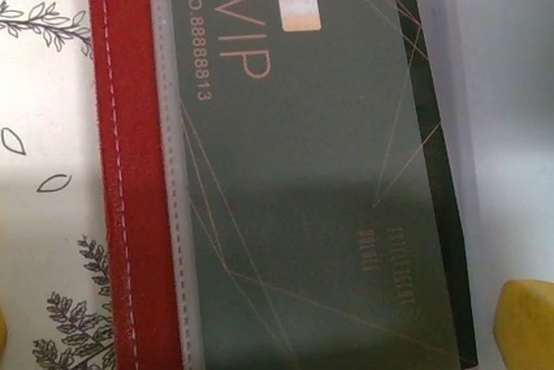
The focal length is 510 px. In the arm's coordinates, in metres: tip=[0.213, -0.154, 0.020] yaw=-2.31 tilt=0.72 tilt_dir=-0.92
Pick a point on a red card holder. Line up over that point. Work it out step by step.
Red card holder: at (147, 334)
Spot straight below the gripper: (249, 306)
Error right in the image: about -0.019 m
Error up in the image: about -0.005 m
Image right, in the arm's axes = (cos(yaw), sin(yaw)) = (cos(-2.31), sin(-2.31)) = (-0.674, -0.739)
Image up, in the arm's axes = (-sin(yaw), cos(yaw)) = (0.739, -0.674)
Move = error right * image right + error up * image up = -0.019 * (-0.674, -0.739) + (-0.005) * (0.739, -0.674) = (0.009, 0.017) m
Goal = tip + move = (0.213, -0.154) + (0.009, 0.017) = (0.222, -0.137) m
Length of the move = sqrt(0.009^2 + 0.017^2) = 0.019 m
Lined up before moving (within 0.02 m)? 0.019 < 0.02, so yes
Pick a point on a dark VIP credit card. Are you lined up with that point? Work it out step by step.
Dark VIP credit card: at (329, 242)
Spot straight below the gripper: (249, 306)
Error right in the image: about 0.015 m
Error up in the image: about 0.011 m
Image right, in the arm's axes = (cos(yaw), sin(yaw)) = (cos(-2.31), sin(-2.31)) = (-0.674, -0.739)
Image up, in the arm's axes = (-sin(yaw), cos(yaw)) = (0.739, -0.674)
Move = error right * image right + error up * image up = 0.015 * (-0.674, -0.739) + 0.011 * (0.739, -0.674) = (-0.002, -0.018) m
Goal = tip + move = (0.213, -0.154) + (-0.002, -0.018) = (0.211, -0.172) m
Length of the move = sqrt((-0.002)^2 + (-0.018)^2) = 0.018 m
Lined up (within 0.02 m)? 0.018 < 0.02, so yes
